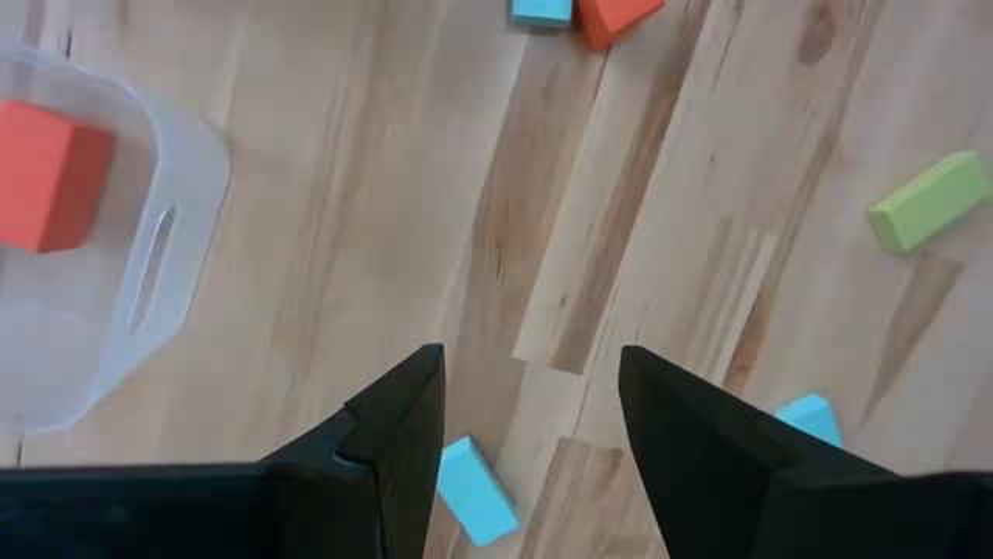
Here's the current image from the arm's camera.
To reach the yellow-green bar seen at x=916, y=211, the hand has to go right.
Your fingertips get to the red-orange block seen at x=56, y=149 if you move the hand 20.4 centimeters left, 3.6 centimeters up and 12.6 centimeters forward.
The gripper's remaining advance to be level with the yellow-green bar seen at x=916, y=211 is 18.8 centimeters.
